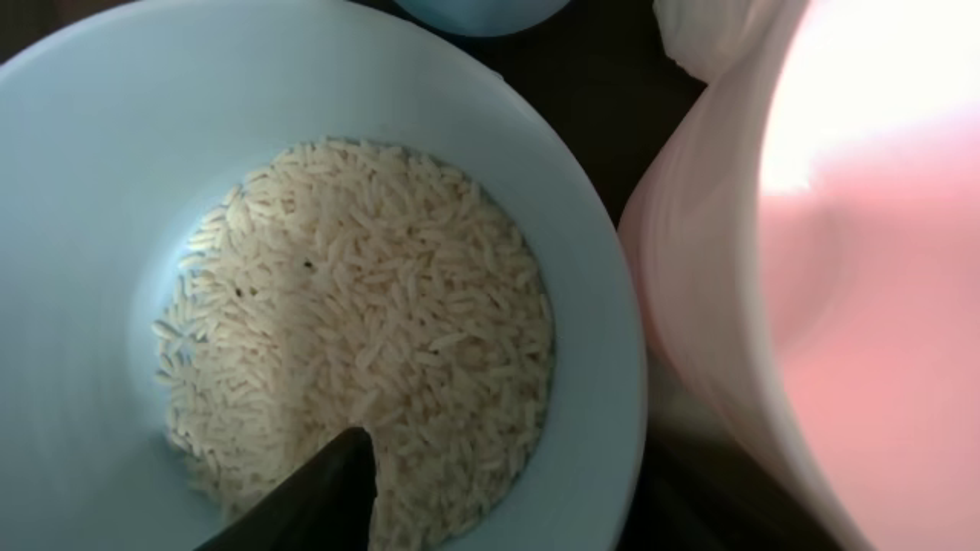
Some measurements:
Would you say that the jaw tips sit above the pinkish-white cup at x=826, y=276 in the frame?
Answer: no
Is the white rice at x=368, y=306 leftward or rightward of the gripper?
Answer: left
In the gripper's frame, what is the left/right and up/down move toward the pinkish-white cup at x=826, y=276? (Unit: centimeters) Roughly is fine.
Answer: 8 to the right, then 2 up
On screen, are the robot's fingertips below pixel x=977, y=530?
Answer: no
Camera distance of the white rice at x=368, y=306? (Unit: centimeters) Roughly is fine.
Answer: 11
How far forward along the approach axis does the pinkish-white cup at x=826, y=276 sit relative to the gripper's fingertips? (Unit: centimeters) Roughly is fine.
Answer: 3
